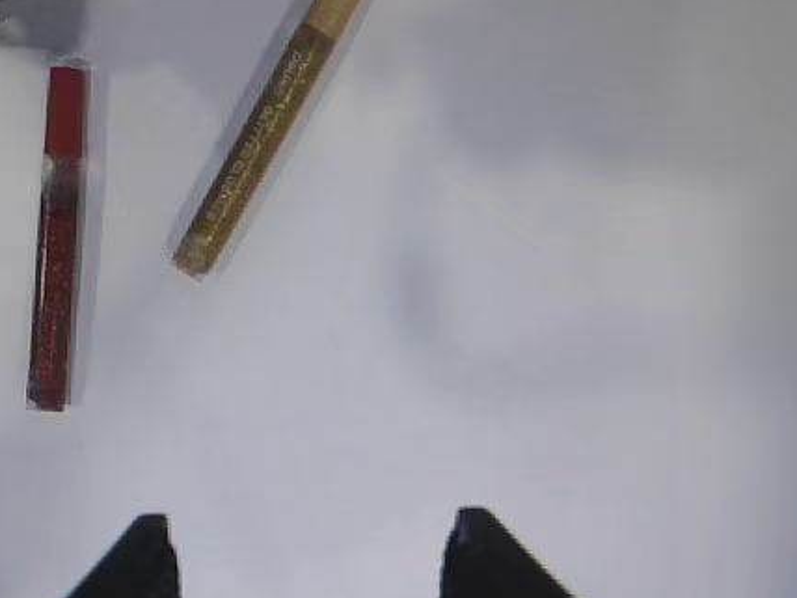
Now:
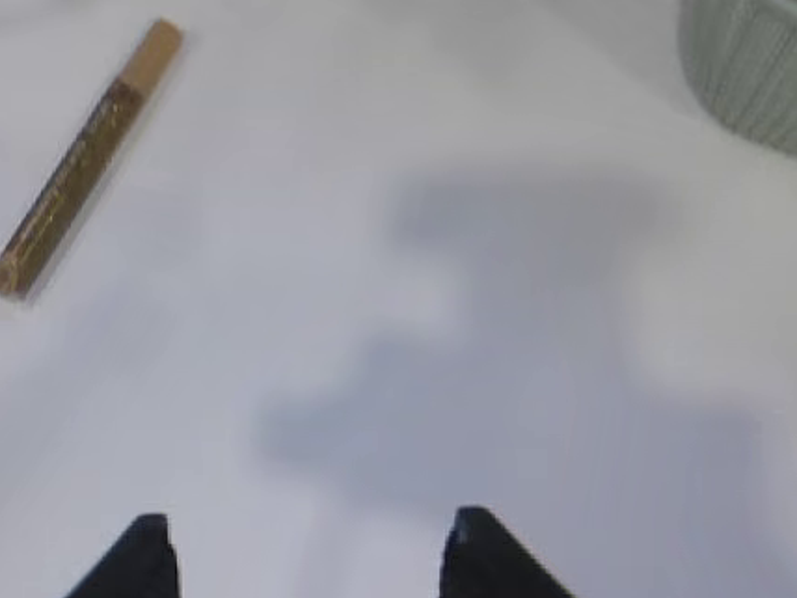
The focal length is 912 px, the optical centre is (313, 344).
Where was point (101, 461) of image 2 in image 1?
[294, 448]
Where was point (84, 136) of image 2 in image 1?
[269, 99]
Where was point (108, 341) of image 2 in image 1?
[299, 326]
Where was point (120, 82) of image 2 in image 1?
[308, 27]
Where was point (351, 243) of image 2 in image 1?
[567, 237]
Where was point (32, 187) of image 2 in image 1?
[212, 142]
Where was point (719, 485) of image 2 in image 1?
out of view
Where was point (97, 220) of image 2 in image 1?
[284, 188]
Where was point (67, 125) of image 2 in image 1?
[247, 67]
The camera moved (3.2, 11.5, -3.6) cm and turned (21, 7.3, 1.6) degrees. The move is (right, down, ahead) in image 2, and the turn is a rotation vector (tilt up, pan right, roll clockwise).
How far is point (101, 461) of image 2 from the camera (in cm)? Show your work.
Match in image 1: (294, 448)
Lens distortion: small
With the camera's turn undone = (294, 448) rotated by (-21, -7.3, -1.6) degrees = (174, 825)
Disparity in y = 825 - 461 = 364 px
Pixels from centre = 825 - 344 = 481 px
Depth = (focal length * move down - pixels from centre * move ahead) / disparity = (912 * 11.5 - 481 * (-3.6)) / 364 = (10488 - (-1731.6)) / 364 = 12219.6 / 364 = 33.6 cm
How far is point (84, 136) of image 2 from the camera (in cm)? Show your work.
Match in image 1: (269, 99)
Lens distortion: small
With the camera's turn undone = (269, 99) rotated by (-21, -7.3, -1.6) degrees = (151, 442)
Disparity in y = 442 - 136 = 306 px
Pixels from centre = 442 - 344 = 98 px
Depth = (focal length * move down - pixels from centre * move ahead) / disparity = (912 * 11.5 - 98 * (-3.6)) / 306 = (10488 - (-352.8)) / 306 = 10840.8 / 306 = 35.4 cm
